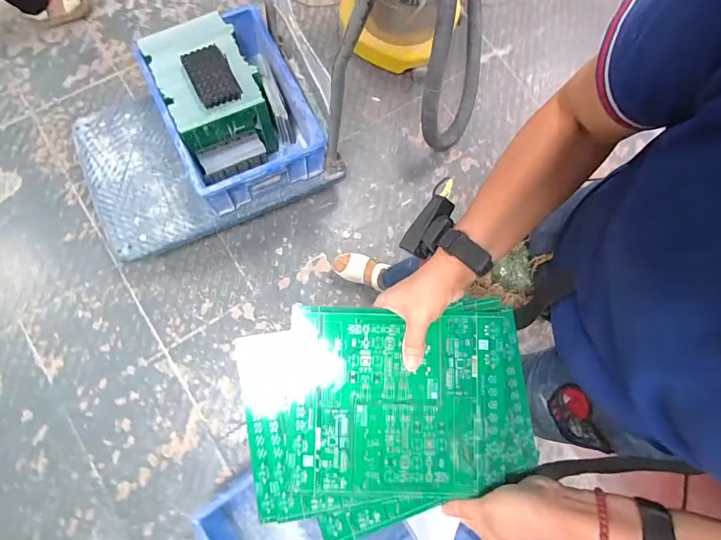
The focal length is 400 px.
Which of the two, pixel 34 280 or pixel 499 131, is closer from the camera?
pixel 34 280

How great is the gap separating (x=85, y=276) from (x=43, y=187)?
0.357 meters

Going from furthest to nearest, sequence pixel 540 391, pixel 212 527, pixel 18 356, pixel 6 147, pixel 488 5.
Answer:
pixel 488 5, pixel 6 147, pixel 18 356, pixel 212 527, pixel 540 391

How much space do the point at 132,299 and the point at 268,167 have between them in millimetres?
626

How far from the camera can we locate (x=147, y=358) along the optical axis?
1.157m

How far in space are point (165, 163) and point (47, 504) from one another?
1007mm

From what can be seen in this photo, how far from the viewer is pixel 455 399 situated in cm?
42.0

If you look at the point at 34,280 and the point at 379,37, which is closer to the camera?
the point at 34,280

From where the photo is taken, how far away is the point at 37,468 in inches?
41.94

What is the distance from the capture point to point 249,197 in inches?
43.80

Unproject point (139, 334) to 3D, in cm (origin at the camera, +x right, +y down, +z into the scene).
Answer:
(-67.5, 19.5, 116.9)

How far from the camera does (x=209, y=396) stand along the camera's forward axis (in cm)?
114.9

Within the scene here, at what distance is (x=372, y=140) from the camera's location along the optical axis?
137.8 cm

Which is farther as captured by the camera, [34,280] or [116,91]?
[116,91]

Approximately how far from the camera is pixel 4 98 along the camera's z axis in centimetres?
132.5

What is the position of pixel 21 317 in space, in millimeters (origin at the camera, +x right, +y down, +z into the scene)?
(-1033, 144, 1147)

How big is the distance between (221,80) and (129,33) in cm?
80.9

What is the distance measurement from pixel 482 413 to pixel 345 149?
1.108 meters

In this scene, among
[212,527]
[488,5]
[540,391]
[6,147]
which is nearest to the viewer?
[540,391]

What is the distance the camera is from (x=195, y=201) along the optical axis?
3.676ft

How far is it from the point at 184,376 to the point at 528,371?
944 millimetres

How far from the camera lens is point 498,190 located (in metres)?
0.392

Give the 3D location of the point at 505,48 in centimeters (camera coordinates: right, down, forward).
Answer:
(55.6, -85.9, 155.7)
